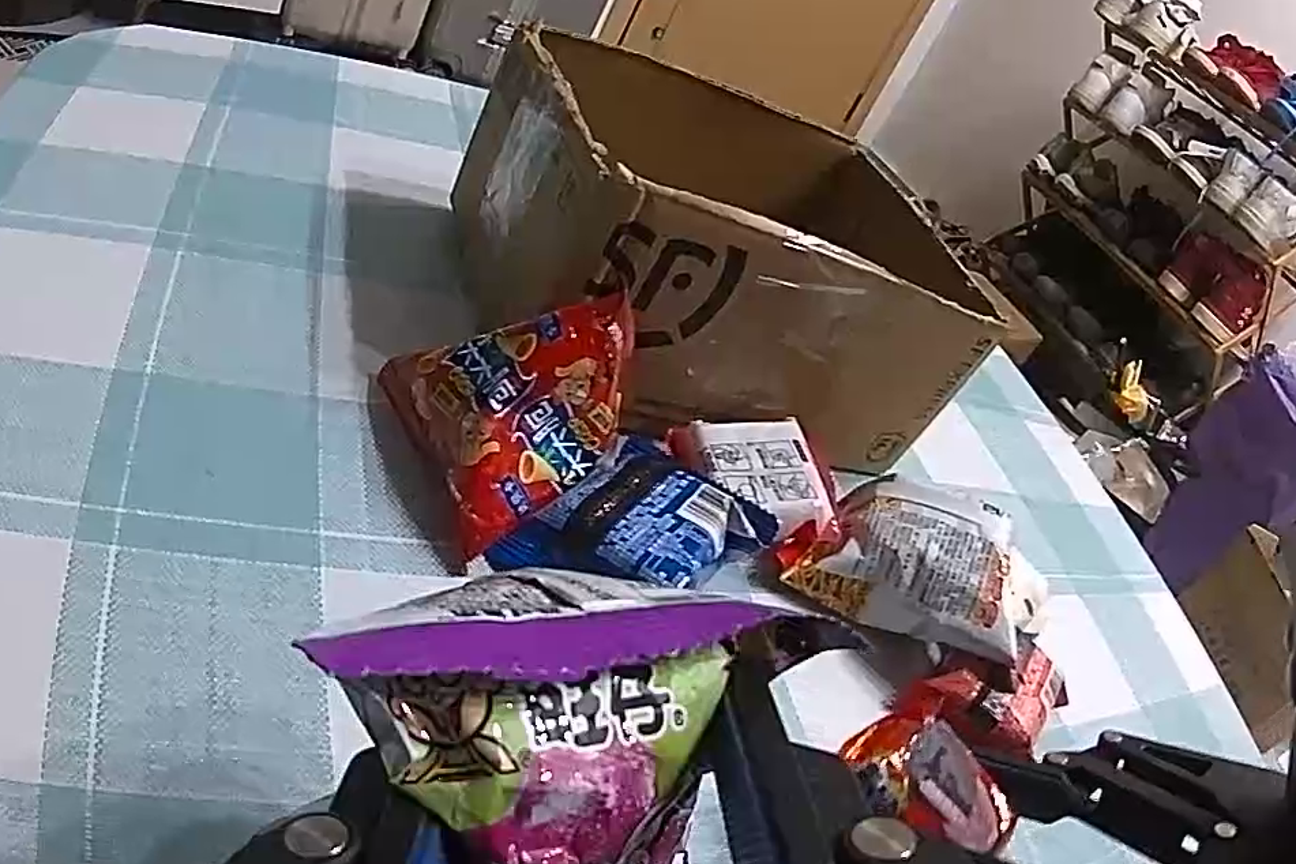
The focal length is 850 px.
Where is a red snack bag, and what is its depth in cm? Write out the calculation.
Pixel: (513, 410)
Endpoints: (434, 458), (620, 368)
Span in the image = sqrt((620 - 434)^2 + (458 - 368)^2) = 207 px
True span ≈ 7.7 cm
Distance = focal length * true span / span in the image = 850 * 7.7 / 207 = 31.6 cm
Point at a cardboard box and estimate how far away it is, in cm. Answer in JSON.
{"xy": [785, 274], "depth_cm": 34.2}
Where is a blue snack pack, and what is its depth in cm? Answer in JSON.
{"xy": [649, 521], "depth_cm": 31.2}
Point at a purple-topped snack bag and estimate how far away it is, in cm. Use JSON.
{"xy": [536, 705], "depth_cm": 9.4}
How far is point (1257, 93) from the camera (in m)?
1.366
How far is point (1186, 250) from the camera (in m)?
1.607
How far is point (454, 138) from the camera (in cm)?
56.0
